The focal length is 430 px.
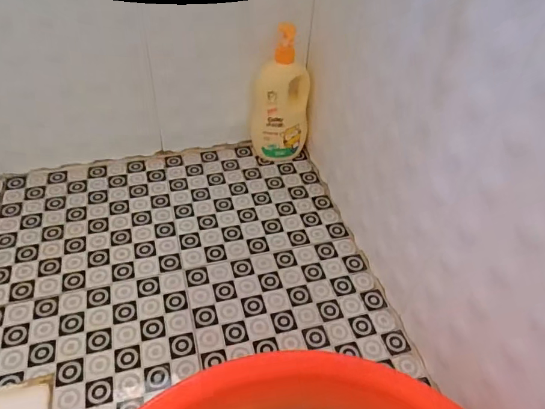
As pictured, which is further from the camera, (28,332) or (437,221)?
(28,332)

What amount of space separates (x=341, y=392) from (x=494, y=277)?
201 mm

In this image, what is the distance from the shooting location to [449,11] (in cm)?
43.3

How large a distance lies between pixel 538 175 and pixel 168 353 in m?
0.475

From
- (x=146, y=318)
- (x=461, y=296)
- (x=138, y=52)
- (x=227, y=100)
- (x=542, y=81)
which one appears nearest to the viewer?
(x=542, y=81)

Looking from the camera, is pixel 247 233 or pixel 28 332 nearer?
pixel 28 332

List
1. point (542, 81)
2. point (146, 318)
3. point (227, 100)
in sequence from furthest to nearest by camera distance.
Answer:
point (227, 100)
point (146, 318)
point (542, 81)

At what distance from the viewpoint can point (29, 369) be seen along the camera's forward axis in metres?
0.548

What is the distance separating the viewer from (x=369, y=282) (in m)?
0.674

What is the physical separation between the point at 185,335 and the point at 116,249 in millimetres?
196

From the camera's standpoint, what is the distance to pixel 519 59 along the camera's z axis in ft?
1.192

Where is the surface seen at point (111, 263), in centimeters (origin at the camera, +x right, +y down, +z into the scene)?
(-25.2, 9.2, 67.6)

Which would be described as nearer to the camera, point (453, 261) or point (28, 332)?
point (453, 261)

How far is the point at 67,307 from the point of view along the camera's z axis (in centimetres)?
61.5

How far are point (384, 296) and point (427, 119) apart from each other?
11.30 inches

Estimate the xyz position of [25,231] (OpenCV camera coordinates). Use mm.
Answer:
(-405, 44, 709)

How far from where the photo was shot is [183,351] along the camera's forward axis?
0.579 m

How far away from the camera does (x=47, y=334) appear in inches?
23.02

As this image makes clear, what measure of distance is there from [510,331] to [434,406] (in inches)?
4.17

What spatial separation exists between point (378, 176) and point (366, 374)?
274 mm

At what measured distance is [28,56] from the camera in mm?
722

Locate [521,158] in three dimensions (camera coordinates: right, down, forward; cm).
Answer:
(21.8, -4.0, 37.8)

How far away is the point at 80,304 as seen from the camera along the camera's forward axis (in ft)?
2.032
